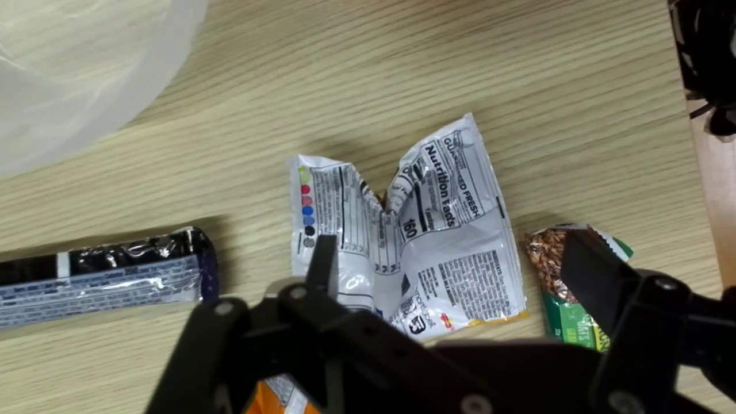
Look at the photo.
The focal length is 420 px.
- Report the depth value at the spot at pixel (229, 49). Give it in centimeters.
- around 22.7 centimeters
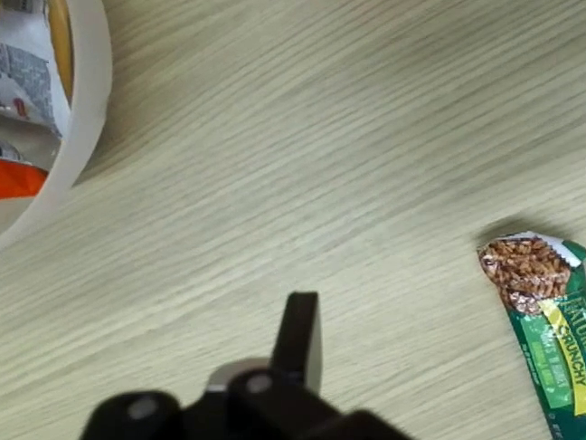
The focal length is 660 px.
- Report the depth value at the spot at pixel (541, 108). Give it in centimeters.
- around 32.0 centimeters
